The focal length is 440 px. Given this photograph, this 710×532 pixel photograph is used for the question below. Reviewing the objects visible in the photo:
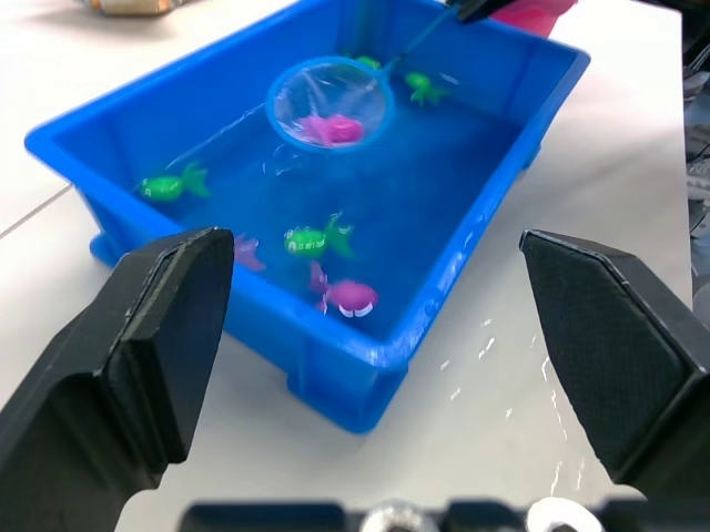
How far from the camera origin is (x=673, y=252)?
322 mm

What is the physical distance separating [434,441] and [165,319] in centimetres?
18.0

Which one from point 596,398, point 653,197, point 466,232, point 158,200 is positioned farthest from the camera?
point 653,197

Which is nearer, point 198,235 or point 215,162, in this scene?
point 198,235

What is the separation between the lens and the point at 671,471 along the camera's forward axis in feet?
0.20

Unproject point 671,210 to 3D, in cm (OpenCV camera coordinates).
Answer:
(26.2, -4.4, 35.3)

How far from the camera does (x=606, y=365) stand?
7.0cm

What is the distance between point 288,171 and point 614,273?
24.5cm

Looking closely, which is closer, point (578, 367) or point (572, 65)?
point (578, 367)

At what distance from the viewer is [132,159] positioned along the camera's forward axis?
0.24 metres

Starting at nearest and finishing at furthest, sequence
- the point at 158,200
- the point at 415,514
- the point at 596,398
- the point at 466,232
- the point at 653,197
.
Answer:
1. the point at 415,514
2. the point at 596,398
3. the point at 466,232
4. the point at 158,200
5. the point at 653,197

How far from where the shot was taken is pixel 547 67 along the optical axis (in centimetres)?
32.6

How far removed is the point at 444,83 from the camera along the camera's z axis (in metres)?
0.37

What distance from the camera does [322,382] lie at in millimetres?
198

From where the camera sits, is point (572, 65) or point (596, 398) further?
point (572, 65)

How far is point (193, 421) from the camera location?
0.237 feet

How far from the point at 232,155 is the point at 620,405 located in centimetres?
26.5

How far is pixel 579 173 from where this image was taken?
368 mm

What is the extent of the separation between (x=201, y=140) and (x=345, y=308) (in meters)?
0.14

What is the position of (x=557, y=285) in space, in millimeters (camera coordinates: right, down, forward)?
(40, 4, 86)

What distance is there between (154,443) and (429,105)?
0.35m

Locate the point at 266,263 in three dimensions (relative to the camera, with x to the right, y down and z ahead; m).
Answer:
(-0.049, 0.000, 0.245)

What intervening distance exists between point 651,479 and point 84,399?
81 millimetres
